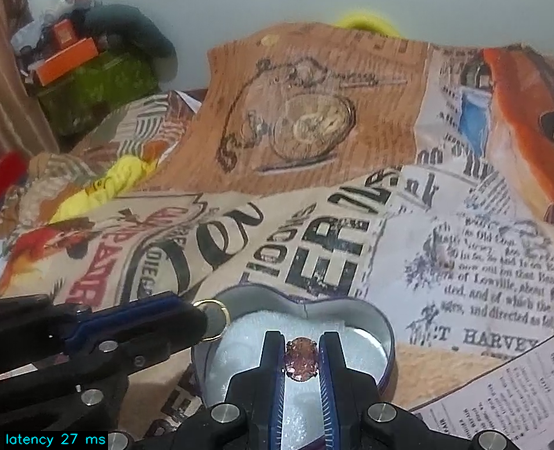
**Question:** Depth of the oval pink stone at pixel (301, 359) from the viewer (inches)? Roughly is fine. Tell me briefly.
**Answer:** Roughly 5 in from the viewpoint.

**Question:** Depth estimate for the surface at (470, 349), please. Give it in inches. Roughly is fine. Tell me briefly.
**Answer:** The depth is 7 in.

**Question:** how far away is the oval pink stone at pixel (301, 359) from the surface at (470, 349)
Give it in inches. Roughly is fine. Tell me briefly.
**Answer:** Close to 5 in.

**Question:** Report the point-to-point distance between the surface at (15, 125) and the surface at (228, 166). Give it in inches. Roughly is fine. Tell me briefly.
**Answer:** Looks like 62 in.

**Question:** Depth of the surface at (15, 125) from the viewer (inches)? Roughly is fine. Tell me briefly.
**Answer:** Maybe 55 in.

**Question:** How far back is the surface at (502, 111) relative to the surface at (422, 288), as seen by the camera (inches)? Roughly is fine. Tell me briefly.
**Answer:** Around 10 in, I think.

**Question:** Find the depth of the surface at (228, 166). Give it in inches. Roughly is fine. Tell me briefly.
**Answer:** The surface at (228, 166) sits about 20 in away.

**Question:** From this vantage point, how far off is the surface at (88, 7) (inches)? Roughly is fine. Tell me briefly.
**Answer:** About 49 in from the camera.

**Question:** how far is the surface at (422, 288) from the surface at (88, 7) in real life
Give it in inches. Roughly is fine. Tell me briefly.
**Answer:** ~69 in

